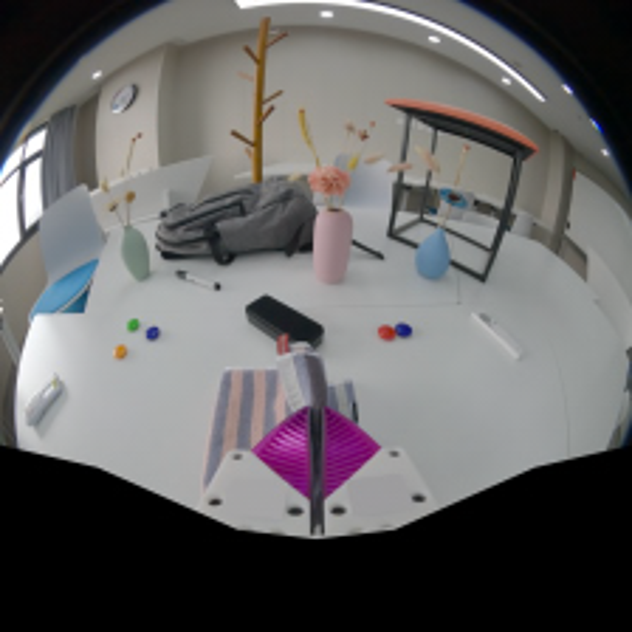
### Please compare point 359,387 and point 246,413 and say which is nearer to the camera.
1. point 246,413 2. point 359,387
1

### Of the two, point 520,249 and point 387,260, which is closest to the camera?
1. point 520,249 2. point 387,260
2

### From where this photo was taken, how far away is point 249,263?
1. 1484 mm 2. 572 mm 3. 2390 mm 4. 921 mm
2

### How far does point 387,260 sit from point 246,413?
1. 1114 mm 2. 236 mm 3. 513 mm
3

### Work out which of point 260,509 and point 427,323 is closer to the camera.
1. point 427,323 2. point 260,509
2

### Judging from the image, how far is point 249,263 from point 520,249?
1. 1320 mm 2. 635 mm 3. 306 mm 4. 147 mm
1

